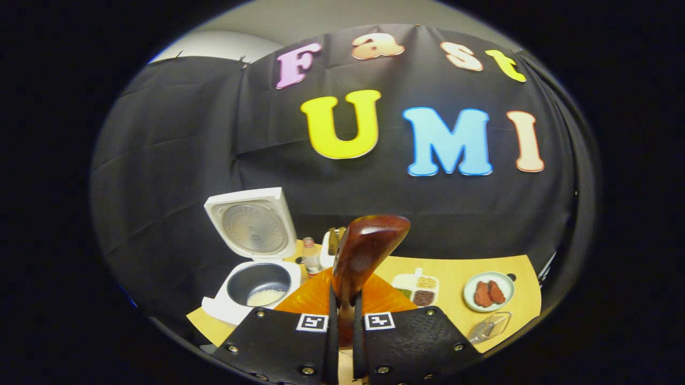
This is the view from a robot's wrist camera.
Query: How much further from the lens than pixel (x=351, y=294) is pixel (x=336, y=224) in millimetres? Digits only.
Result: 700
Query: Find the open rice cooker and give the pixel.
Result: (x=251, y=278)
